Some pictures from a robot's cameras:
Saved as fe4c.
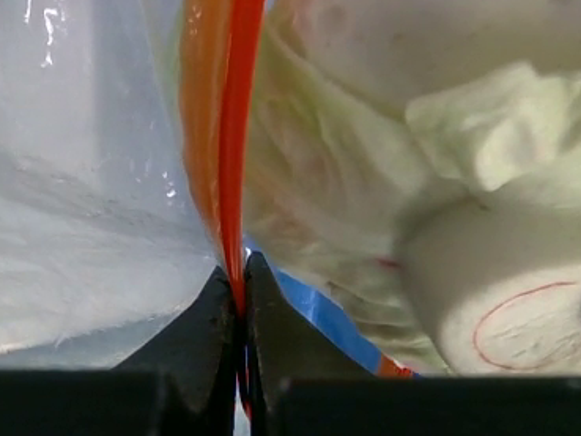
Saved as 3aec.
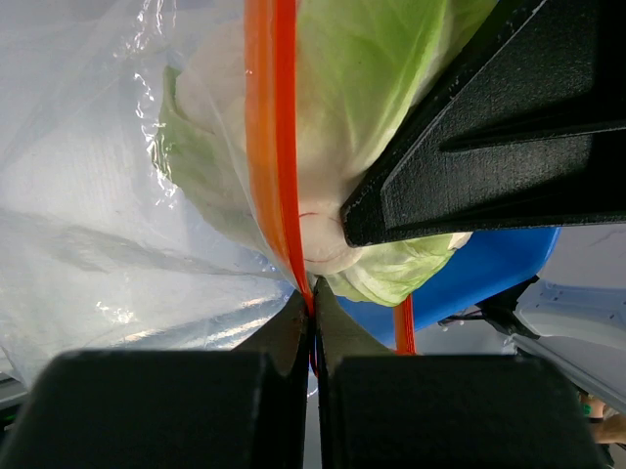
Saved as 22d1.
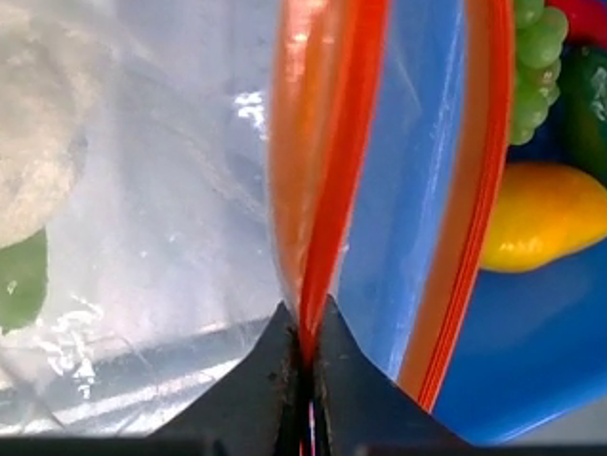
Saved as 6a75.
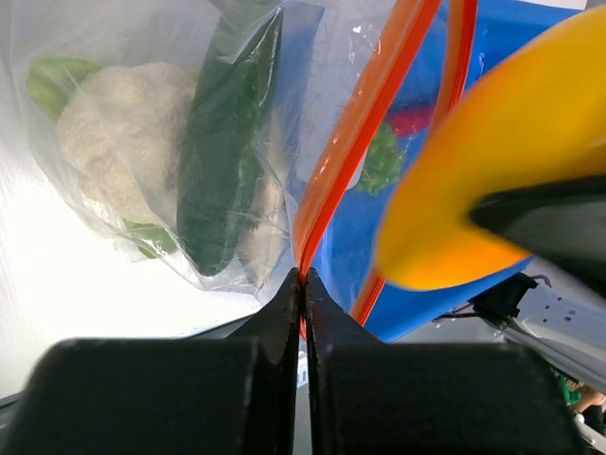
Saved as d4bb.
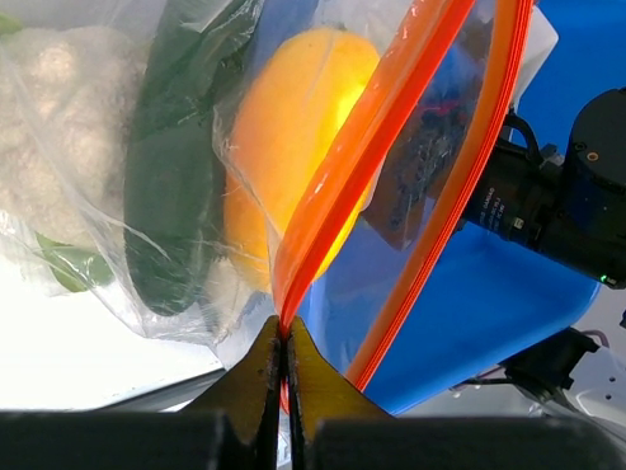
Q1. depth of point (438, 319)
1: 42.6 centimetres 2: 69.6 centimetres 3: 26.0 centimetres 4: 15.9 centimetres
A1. 1

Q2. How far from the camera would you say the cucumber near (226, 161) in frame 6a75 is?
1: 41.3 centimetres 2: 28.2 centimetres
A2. 2

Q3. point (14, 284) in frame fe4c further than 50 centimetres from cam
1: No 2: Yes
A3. 1

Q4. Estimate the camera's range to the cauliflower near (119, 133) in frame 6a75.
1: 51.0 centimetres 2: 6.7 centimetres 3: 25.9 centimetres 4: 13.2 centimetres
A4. 3

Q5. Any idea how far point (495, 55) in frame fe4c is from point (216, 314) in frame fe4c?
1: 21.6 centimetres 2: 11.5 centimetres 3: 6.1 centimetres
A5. 3

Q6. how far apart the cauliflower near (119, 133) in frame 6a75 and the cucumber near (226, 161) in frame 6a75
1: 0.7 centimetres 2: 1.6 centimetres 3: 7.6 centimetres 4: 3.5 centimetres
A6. 3

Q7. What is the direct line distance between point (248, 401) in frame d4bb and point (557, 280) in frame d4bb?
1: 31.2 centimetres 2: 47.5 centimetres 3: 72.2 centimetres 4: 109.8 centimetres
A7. 2

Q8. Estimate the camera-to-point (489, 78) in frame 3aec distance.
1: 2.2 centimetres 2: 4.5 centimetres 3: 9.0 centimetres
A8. 3

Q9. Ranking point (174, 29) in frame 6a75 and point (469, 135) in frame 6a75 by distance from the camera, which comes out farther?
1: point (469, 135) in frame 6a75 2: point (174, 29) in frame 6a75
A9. 2

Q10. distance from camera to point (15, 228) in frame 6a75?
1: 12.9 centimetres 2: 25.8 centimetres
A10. 2

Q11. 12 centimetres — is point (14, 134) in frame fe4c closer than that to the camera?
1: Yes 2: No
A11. 2

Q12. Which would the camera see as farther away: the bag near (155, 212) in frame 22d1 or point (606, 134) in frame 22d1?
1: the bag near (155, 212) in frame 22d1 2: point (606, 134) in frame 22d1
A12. 2

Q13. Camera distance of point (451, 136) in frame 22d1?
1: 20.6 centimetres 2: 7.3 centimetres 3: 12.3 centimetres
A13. 1

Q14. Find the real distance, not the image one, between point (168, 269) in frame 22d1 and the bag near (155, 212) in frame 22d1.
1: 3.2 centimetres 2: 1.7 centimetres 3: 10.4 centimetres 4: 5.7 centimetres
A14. 1

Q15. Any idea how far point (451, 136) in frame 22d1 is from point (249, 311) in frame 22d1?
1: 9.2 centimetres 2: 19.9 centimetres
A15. 2

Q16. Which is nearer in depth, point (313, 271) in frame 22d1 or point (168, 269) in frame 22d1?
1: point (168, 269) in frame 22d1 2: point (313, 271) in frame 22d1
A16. 2

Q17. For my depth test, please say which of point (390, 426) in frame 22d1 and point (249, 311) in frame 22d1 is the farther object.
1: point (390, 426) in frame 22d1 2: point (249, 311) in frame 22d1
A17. 2

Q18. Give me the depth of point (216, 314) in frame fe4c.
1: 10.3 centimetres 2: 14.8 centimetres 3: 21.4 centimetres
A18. 1

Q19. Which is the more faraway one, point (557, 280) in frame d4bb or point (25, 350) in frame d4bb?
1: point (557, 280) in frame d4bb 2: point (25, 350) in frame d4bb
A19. 1

